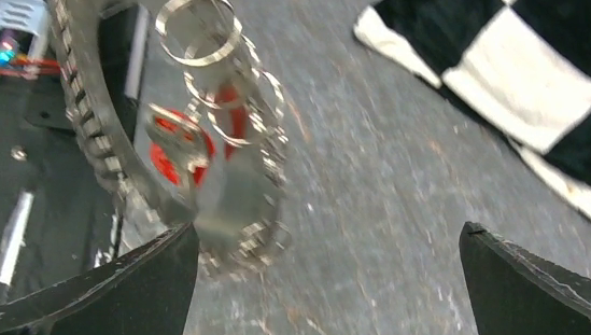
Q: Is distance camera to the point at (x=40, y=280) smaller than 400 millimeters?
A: Yes.
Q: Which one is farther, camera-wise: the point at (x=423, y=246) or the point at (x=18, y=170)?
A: point at (x=423, y=246)
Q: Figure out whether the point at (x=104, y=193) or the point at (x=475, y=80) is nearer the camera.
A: point at (x=104, y=193)
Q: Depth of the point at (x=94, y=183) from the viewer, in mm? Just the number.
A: 381
